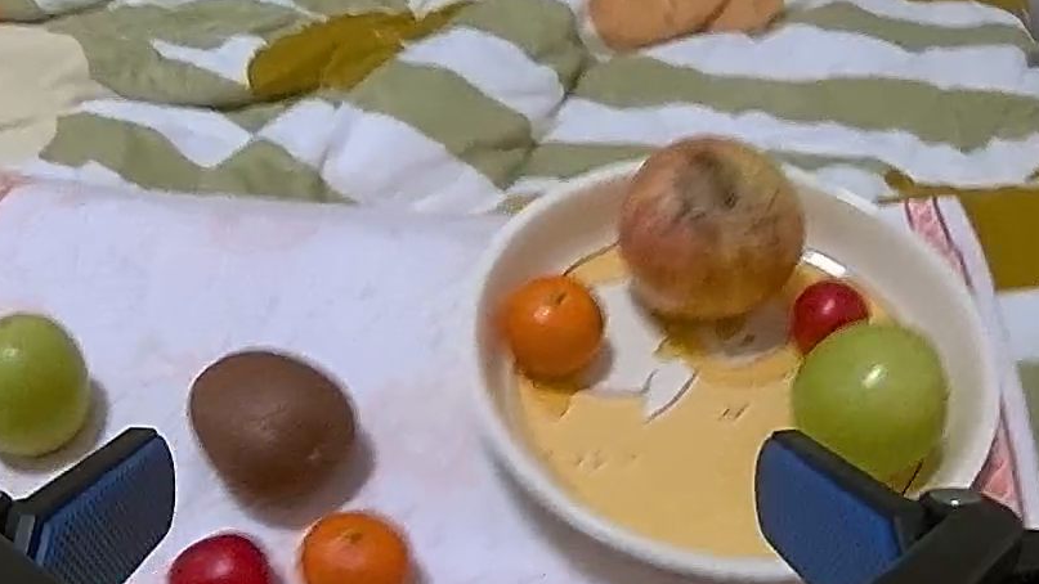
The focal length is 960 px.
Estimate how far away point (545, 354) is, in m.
0.341
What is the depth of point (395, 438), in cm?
34.3
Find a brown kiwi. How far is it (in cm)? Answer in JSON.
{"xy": [269, 417], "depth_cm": 30.7}
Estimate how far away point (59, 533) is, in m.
0.095
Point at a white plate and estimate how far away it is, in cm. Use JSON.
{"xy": [570, 225], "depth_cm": 39.3}
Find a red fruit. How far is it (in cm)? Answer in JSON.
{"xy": [220, 579], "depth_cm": 27.8}
